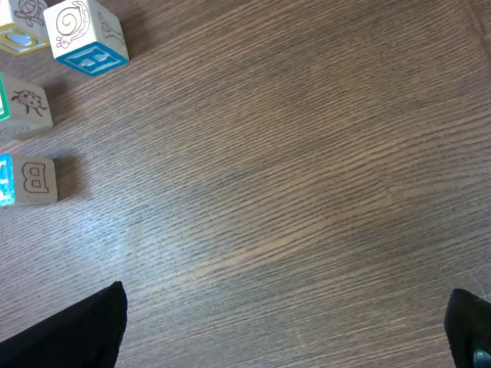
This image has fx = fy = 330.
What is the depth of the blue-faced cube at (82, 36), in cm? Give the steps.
Real size ≈ 4.1 cm
Edge pixels: (50, 45), (120, 27)
Size in pixels = √((120 − 50)² + (45 − 27)²) = 72 px
Depth = focal length × real size / size in pixels = 330 × 4.1 / 72 = 18.8 cm
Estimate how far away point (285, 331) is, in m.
0.191
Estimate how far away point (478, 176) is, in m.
0.180
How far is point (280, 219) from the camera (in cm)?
19.5
